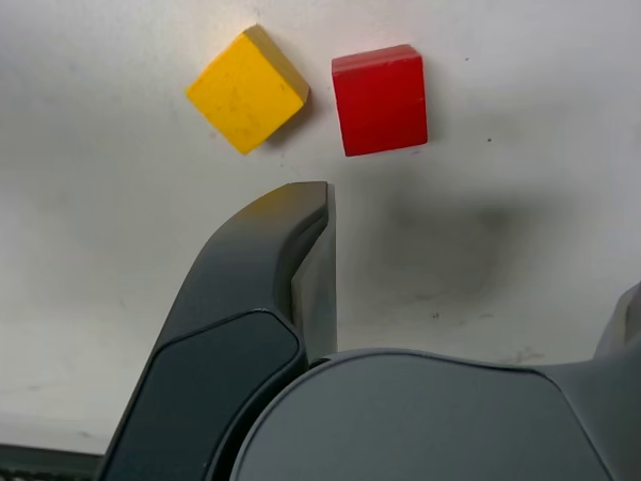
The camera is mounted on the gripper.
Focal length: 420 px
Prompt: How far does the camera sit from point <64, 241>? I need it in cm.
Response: 27.4

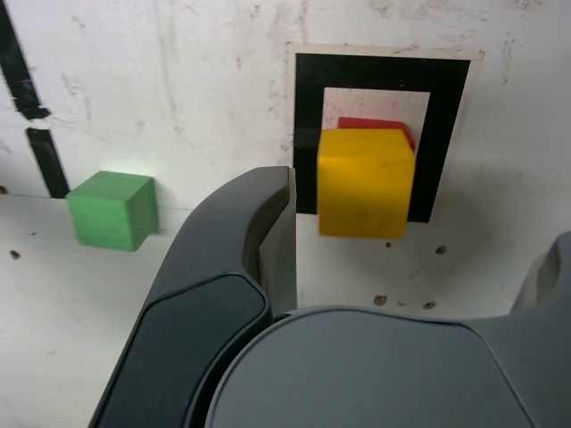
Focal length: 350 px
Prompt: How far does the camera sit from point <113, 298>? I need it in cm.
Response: 32.0

